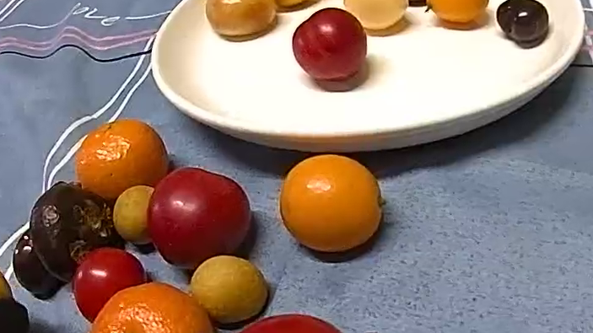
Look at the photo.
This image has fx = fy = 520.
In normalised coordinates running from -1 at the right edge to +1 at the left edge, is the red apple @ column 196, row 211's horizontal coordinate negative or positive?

positive

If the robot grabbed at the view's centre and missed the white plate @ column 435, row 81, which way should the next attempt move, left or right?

right

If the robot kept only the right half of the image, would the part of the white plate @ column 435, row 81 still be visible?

yes

